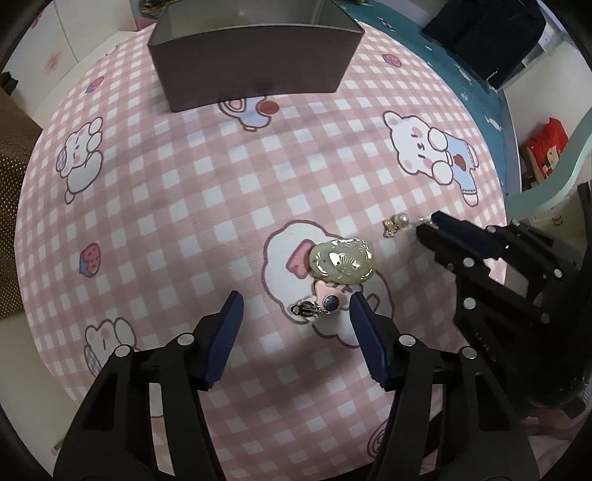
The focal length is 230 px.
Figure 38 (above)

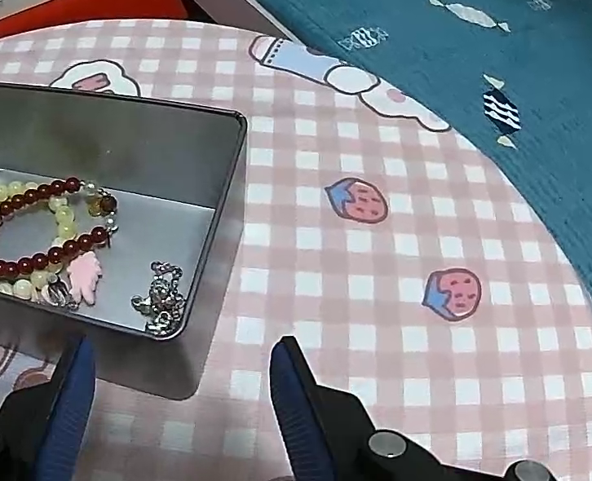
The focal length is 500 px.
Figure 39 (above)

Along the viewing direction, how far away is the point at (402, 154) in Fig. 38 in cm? 16.8 cm
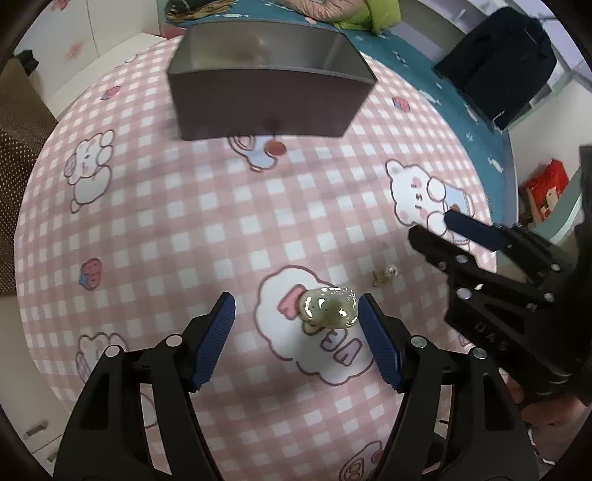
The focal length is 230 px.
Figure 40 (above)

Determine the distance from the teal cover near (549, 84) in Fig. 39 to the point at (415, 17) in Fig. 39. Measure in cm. 27.6 cm
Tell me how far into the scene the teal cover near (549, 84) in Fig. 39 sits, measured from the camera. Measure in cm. 80.4 cm
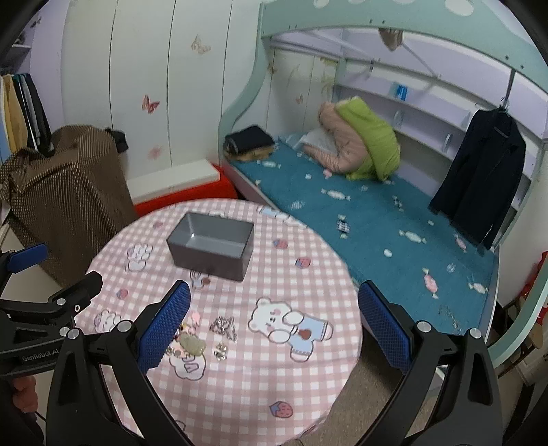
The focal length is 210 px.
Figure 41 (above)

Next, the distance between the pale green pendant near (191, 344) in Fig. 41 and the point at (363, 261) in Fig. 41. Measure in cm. 72.6 cm
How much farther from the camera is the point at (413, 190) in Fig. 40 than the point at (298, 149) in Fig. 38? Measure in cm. 4.3 cm
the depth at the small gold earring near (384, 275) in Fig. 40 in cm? 16.1 cm
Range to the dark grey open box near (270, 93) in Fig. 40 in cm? 12.8 cm
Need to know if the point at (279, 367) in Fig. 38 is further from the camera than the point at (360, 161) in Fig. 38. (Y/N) N
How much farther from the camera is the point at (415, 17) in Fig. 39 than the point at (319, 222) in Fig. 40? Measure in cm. 69.2 cm
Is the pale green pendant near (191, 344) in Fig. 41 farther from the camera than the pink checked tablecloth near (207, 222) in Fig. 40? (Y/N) Y
